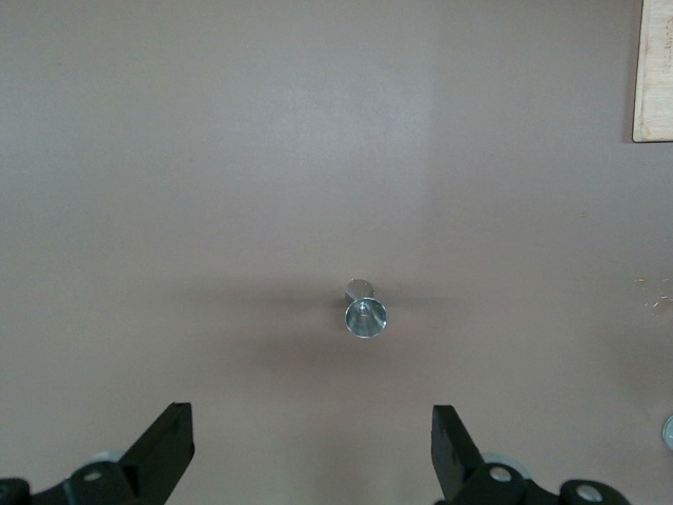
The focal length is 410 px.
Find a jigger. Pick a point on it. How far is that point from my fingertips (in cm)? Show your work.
Where the fingertips would meet: pixel (314, 411), depth ≈ 16.4 cm
Jigger: pixel (365, 312), depth ≈ 47.0 cm
Forward = object depth - fingertip depth = 47.0 - 16.4 = 30.6 cm
Right of the fingertips ≈ 3.9 cm
Down from the fingertips ≈ 0.2 cm
Total distance = sqrt(forward^2 + right^2 + down^2) = sqrt(30.6^2 + 3.9^2 + 0.2^2) = 30.8 cm
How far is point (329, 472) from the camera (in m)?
0.623
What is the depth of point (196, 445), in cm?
60.5
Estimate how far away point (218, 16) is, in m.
0.503
